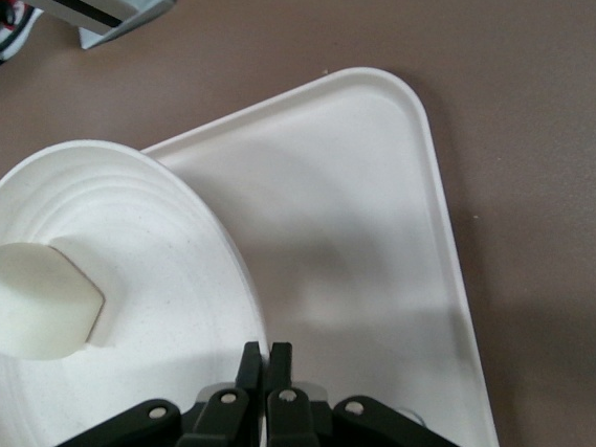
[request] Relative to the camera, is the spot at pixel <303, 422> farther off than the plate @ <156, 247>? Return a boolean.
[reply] false
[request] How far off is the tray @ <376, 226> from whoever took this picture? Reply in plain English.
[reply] 187 millimetres.
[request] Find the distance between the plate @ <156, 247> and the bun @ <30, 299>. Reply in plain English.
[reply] Somewhere around 60 millimetres.
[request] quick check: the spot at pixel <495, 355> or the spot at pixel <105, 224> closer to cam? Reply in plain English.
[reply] Going with the spot at pixel <495, 355>.
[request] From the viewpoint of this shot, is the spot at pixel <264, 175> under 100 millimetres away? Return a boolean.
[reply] false
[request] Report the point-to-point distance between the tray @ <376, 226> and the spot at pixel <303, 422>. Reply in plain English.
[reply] It's about 103 millimetres.
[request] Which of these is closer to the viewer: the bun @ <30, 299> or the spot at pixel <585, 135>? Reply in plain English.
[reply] It's the spot at pixel <585, 135>.
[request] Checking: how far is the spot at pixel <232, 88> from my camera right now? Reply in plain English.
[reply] Depth: 229 millimetres.
